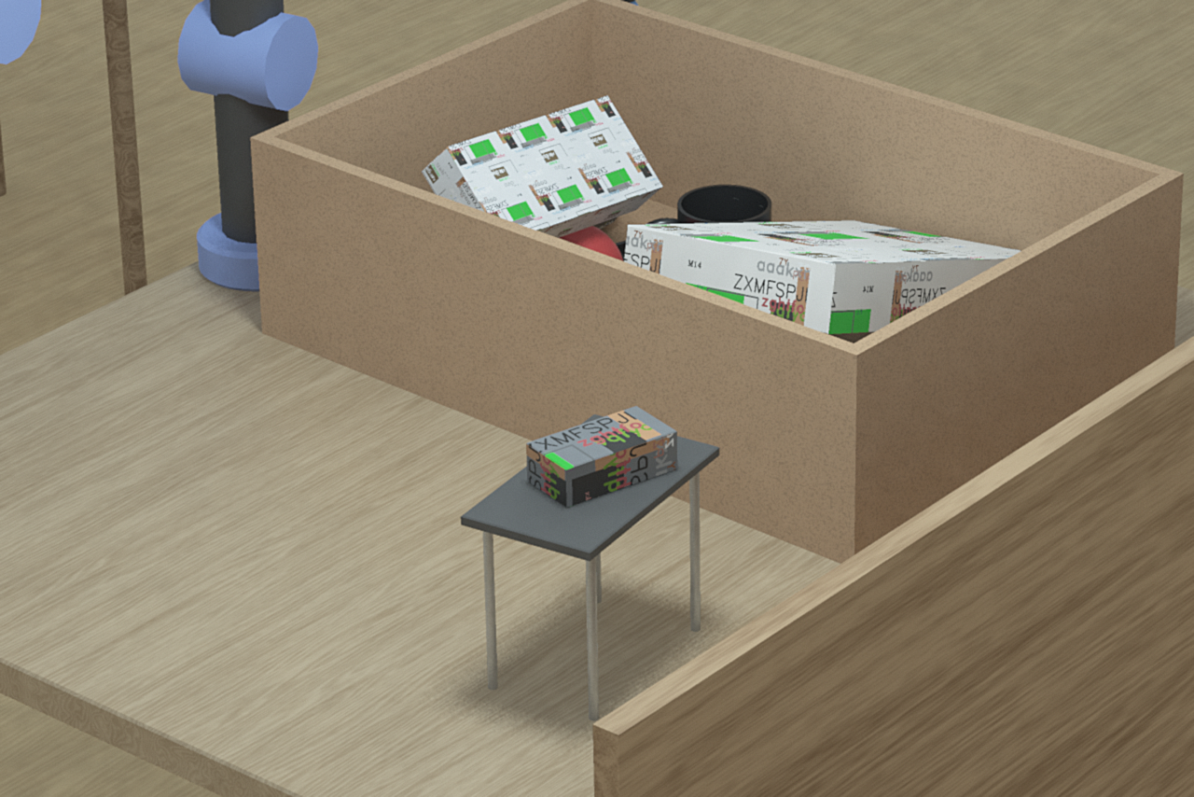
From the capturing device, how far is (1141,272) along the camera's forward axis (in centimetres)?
312.5

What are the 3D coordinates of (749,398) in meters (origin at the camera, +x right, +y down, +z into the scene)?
(0.109, 0.000, 2.951)

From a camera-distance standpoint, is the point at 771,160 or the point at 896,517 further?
the point at 771,160

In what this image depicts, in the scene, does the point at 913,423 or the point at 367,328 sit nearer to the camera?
the point at 913,423

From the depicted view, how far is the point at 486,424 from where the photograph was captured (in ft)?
10.339

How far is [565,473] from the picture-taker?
2.728 m

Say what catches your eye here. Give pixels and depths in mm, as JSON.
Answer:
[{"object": "box", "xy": [549, 171], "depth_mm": 3217}]

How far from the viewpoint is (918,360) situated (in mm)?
2926

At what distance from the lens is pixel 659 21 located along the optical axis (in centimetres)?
342.7

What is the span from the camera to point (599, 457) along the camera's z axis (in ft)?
8.990

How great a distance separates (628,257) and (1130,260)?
37.8 centimetres

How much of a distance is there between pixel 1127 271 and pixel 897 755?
21.88 inches

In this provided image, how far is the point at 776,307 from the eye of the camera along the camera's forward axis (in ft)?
9.962

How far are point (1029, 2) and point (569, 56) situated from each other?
2350mm

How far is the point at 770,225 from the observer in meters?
3.236

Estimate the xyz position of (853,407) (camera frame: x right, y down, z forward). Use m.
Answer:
(0.179, 0.006, 2.885)

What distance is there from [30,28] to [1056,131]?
2.491 metres
